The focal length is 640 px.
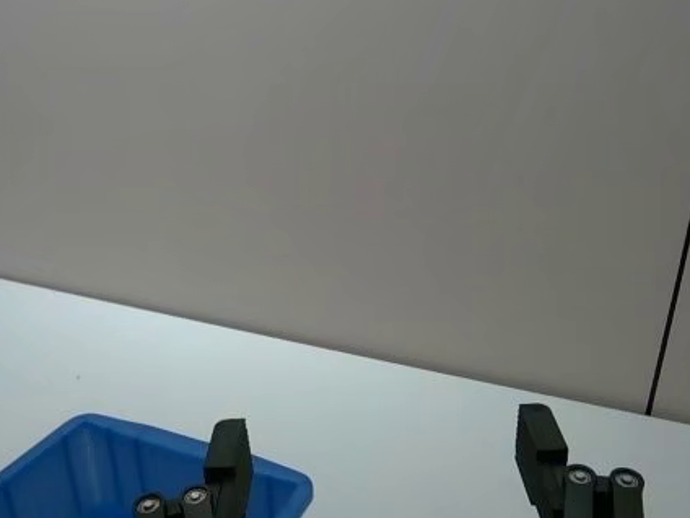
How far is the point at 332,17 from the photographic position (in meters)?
0.540

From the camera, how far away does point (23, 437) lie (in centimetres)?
52.6

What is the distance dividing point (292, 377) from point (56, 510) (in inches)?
9.39

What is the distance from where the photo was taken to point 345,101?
0.560 m

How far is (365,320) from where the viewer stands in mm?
634

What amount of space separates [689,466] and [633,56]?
314 millimetres

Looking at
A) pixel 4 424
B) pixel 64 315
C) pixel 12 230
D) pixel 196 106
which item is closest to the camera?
pixel 4 424

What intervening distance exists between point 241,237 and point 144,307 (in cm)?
16.8

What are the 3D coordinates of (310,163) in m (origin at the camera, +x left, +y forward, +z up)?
(0.032, 0.594, 0.088)

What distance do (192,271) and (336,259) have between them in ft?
0.560

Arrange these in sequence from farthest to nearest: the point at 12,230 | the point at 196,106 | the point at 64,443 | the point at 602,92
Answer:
1. the point at 12,230
2. the point at 196,106
3. the point at 602,92
4. the point at 64,443

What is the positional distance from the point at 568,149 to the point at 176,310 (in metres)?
0.448

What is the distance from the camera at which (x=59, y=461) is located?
41.4 cm

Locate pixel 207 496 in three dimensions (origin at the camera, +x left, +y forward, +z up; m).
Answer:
(0.030, 0.141, -0.052)

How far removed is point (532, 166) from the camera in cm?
51.8

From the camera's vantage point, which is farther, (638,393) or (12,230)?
(12,230)

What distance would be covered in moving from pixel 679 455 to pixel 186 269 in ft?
1.640

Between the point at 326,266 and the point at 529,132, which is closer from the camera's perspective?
the point at 529,132

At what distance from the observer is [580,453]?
0.497 m

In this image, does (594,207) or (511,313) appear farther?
(511,313)

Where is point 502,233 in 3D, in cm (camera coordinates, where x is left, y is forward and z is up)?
(-13.5, 54.8, 2.2)

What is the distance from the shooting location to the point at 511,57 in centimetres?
49.5

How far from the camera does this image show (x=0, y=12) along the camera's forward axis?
65.3 cm
